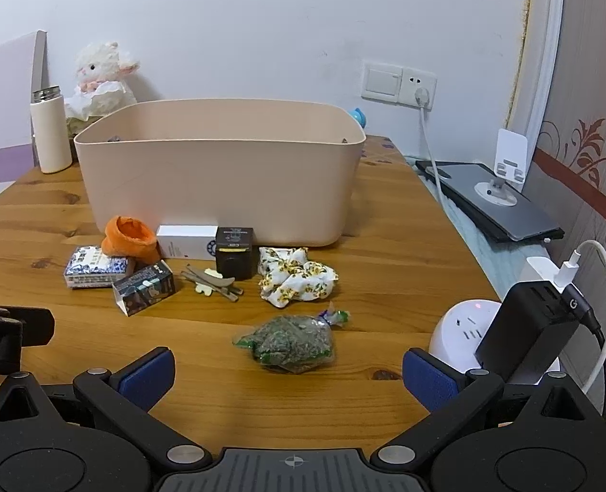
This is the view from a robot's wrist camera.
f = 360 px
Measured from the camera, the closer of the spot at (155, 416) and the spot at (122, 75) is the spot at (155, 416).
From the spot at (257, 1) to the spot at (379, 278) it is 0.659 m.
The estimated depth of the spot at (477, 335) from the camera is 0.245 m.
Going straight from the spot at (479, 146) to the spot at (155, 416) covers 0.927 m.
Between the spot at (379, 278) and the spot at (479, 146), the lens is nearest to the spot at (379, 278).
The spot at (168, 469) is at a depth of 0.051 m.
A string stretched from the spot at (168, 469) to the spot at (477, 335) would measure 0.251 m.
